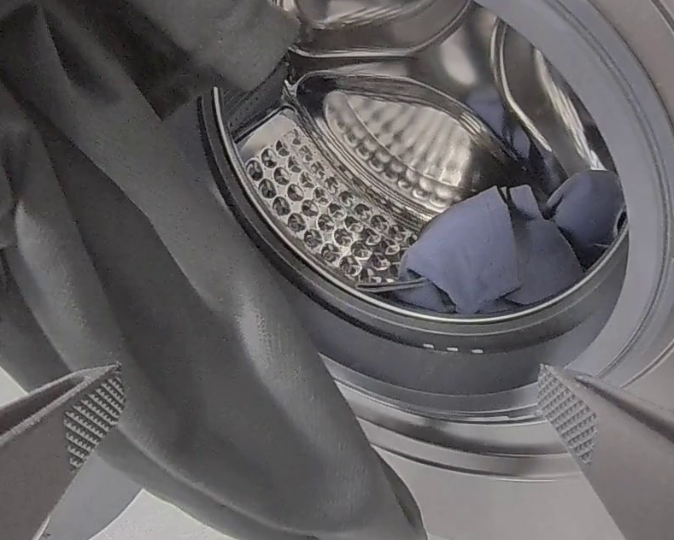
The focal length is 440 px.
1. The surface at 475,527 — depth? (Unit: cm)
Close to 43.9 centimeters.
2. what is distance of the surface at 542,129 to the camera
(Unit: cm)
41.8 centimeters from the camera.
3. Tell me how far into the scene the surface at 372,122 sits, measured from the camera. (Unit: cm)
Around 52.6 centimeters.
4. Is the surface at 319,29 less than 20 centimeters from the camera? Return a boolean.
false
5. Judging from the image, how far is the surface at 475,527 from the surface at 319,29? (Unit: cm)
They're about 57.9 centimeters apart.
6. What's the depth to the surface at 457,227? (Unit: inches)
Its depth is about 15.7 inches.
